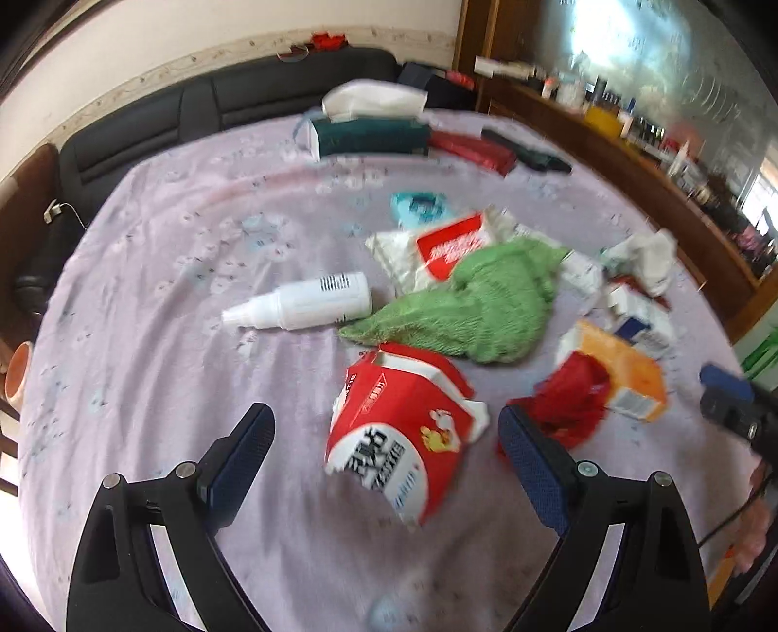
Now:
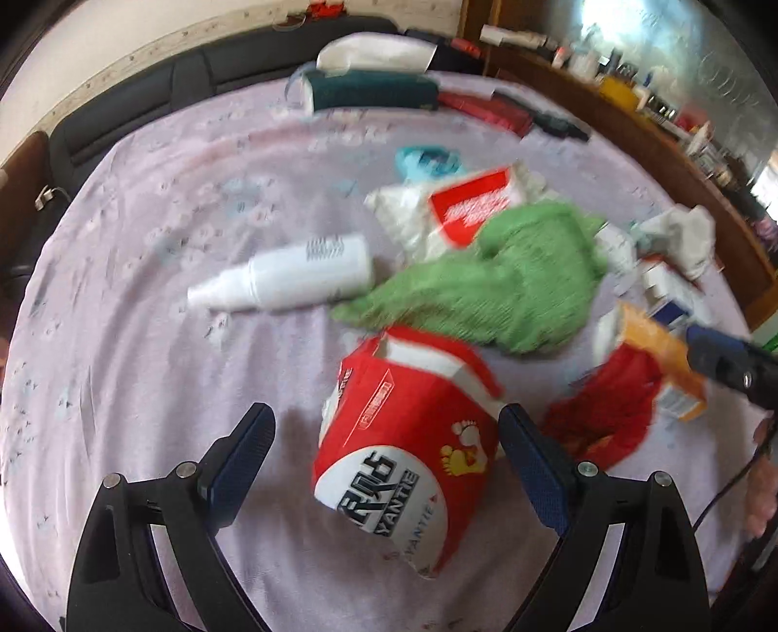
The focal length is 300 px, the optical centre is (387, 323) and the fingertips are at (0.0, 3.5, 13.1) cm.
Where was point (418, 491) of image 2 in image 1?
[404, 459]
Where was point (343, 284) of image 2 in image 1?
[348, 310]
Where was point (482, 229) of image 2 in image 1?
[456, 266]
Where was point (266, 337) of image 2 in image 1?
[287, 350]
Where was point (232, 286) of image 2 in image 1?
[261, 311]
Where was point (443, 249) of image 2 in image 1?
[427, 282]
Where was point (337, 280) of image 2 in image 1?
[343, 307]
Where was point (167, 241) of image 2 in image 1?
[197, 269]
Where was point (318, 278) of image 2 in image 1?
[329, 305]
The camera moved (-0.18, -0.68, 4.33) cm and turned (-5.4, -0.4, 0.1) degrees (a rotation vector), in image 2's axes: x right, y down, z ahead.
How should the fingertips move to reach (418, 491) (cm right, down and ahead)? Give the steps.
Match in image 1: (404, 459)
Lens distortion: too large to triangulate
Depth by eye ≈ 8.7 cm
Right of the camera ≈ 1.0 cm
Down from the camera ≈ 5.5 cm
From the fingertips = (right, down, depth) - fingertips = (1.0, 5.5, 8.7) - (0.0, 3.5, 13.1) = (1.0, 2.0, -4.4) cm
Would closing now pinch that exact spot? maybe
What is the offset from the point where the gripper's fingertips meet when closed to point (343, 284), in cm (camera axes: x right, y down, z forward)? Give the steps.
Match in image 1: (348, 310)
Lens distortion: small
With the camera's turn undone = (348, 310) rotated by (5.4, 0.4, -0.1) degrees = (350, 282)
Disparity in x = 350 - 343 = 7 px, too small to triangulate
Depth by eye ≈ 13.9 cm
Right of the camera = (x - centre x) * depth / focal length = (343 - 387) * 13.9 / 300 = -2.0 cm
Down from the camera = (y - centre y) * depth / focal length = (284 - 323) * 13.9 / 300 = -1.8 cm
From the fingertips = (right, down, depth) - fingertips = (-2.0, -1.8, 13.9) - (0.0, 3.5, 13.1) = (-2.0, -5.3, 0.8) cm
Would closing now pinch that exact spot? no
